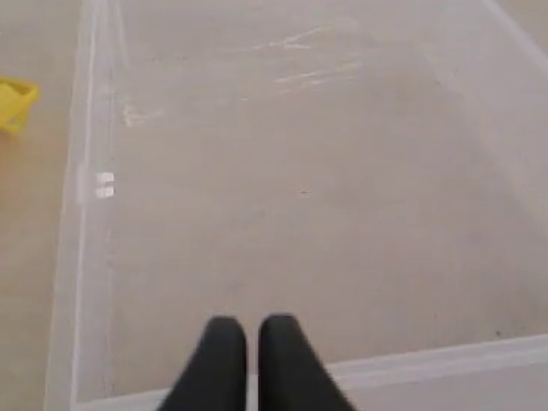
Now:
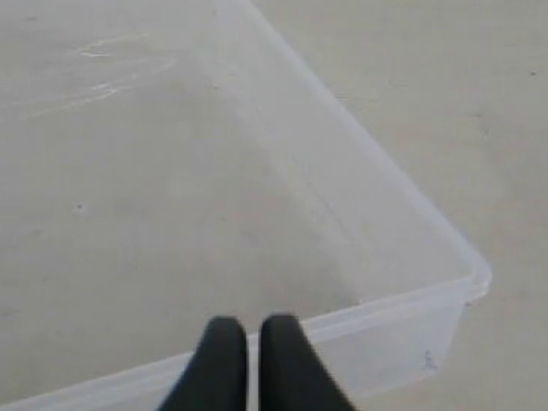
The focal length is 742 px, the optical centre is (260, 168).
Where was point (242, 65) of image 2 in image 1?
[469, 60]
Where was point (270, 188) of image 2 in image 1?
[497, 190]
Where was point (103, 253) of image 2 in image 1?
[325, 240]
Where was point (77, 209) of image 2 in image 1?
[300, 195]
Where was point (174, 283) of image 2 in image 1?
[395, 277]
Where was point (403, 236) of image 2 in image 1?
out of view
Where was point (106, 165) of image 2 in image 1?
[328, 154]
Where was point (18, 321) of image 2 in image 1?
[246, 296]
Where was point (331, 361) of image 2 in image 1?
out of view
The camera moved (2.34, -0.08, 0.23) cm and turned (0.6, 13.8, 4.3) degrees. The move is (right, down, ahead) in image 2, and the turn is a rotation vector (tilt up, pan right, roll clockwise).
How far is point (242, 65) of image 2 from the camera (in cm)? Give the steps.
In image 1: (469, 60)
Lens distortion: small
With the camera's turn undone = (469, 60) rotated by (-0.6, -13.8, -4.3) degrees = (277, 63)
Shift in x = 277 - 242 = 35 px
Pixels from centre = 277 - 260 = 17 px
Depth = (focal length * move right - pixels from centre * move ahead) / shift = (742 * 2.34 - 17 * 0.23) / 35 = (1736.28 - 3.91) / 35 = 1732.37 / 35 = 49.5 cm
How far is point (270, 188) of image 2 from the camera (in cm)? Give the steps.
In image 1: (497, 190)
Lens distortion: small
With the camera's turn undone = (497, 190) rotated by (-0.6, -13.8, -4.3) degrees = (312, 186)
Shift in x = 312 - 270 = 42 px
Pixels from centre = 312 - 260 = 52 px
Depth = (focal length * move right - pixels from centre * move ahead) / shift = (742 * 2.34 - 52 * 0.23) / 42 = (1736.28 - 11.96) / 42 = 1724.32 / 42 = 41.1 cm
